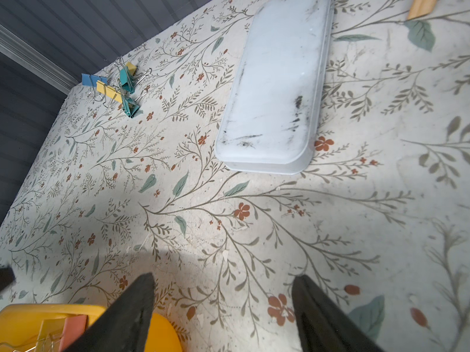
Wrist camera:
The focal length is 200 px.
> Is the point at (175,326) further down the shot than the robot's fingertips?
Yes.
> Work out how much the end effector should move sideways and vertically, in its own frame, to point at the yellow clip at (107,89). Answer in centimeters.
You'd move 23.6cm left and 5.0cm up.
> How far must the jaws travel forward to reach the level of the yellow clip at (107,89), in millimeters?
354mm more.
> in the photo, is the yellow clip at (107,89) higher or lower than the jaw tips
In the photo, the yellow clip at (107,89) appears higher than the jaw tips.
